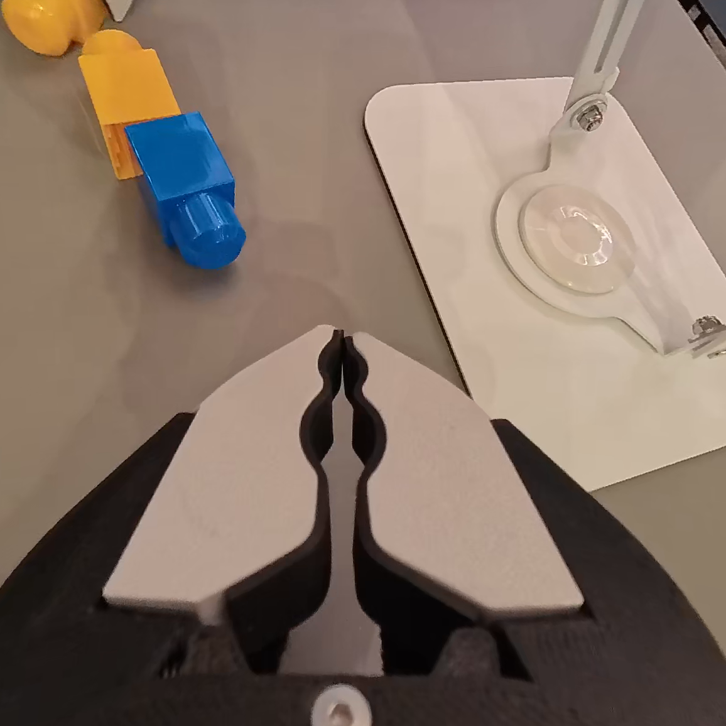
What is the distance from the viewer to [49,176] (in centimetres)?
21.2

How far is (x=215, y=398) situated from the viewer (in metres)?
0.099

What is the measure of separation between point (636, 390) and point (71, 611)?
0.787ft

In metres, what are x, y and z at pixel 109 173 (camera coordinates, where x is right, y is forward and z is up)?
(-0.114, 0.220, 0.084)

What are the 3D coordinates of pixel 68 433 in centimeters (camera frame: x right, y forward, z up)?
(-10.7, 17.6, -2.5)

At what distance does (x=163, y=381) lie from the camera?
0.192 m

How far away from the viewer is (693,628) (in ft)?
0.212

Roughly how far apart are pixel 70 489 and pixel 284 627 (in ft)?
0.431

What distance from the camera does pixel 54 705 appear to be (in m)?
0.053

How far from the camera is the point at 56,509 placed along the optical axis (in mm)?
167

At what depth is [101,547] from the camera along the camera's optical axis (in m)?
0.069

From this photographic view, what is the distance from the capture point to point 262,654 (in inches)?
6.49

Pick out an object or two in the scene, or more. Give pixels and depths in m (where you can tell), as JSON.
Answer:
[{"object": "white rounded base plate", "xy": [586, 414], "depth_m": 0.228}, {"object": "clear domed disc", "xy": [570, 232]}]
